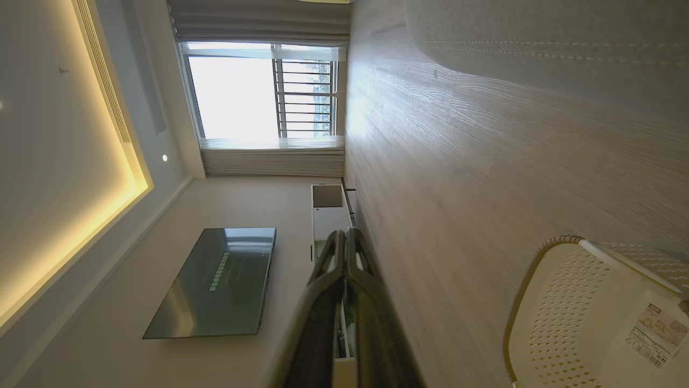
### Work out how far the wall television near (215, 281) is from the camera's viewpoint. Report lengths in meters. Return JSON.
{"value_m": 2.09}

### Which is closer to where the photo was taken from, pixel (236, 240) or pixel (274, 120)? Return JSON.
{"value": "pixel (236, 240)"}

### Pixel (575, 71) and pixel (61, 166): which is further from the camera? Return JSON.
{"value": "pixel (61, 166)"}

### What is the depth value of pixel (352, 147), in meters? Return JSON.
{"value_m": 3.06}

### Distance from pixel (274, 120) to the wall television near (215, 281), in meters? Return JSON.
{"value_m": 2.33}

### how far is pixel (61, 166) from pixel (346, 160) in real life
Report lengths in meters. Return JSON.
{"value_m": 2.79}

